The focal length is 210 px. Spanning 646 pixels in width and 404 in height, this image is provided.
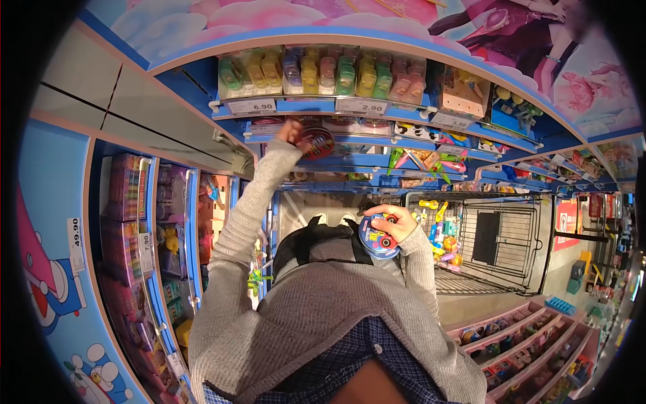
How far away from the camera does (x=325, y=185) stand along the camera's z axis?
3.403 feet

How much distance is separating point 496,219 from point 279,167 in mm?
1041

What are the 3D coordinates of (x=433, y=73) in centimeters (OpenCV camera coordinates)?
(20.1, -26.6, 32.7)

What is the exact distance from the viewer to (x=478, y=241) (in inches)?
35.98

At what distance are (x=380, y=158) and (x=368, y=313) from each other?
0.66 metres

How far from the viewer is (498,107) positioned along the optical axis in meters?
0.33

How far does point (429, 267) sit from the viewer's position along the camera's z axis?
14.90 inches

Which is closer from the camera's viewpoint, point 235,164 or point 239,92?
point 239,92

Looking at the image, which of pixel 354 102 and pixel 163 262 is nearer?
pixel 354 102

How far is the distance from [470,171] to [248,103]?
0.90m

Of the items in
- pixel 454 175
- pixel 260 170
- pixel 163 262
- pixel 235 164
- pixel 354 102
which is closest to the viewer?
pixel 354 102

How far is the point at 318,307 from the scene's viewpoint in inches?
8.44

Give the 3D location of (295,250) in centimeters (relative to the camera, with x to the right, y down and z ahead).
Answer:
(-8.4, 9.8, 42.9)

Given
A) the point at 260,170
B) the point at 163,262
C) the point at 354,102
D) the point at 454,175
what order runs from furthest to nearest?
the point at 454,175 > the point at 163,262 > the point at 260,170 > the point at 354,102

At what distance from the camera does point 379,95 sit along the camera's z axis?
33.6cm

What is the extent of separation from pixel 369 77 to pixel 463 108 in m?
0.21

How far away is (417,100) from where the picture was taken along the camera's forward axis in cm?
32.9

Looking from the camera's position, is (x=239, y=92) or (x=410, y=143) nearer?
(x=239, y=92)

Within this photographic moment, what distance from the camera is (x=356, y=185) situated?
3.451 ft

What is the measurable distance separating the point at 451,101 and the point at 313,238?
0.41 meters

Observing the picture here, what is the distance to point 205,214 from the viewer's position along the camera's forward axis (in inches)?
27.06

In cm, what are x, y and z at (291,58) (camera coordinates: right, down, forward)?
(-7.1, -23.7, 27.4)

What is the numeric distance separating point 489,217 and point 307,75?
107.1cm
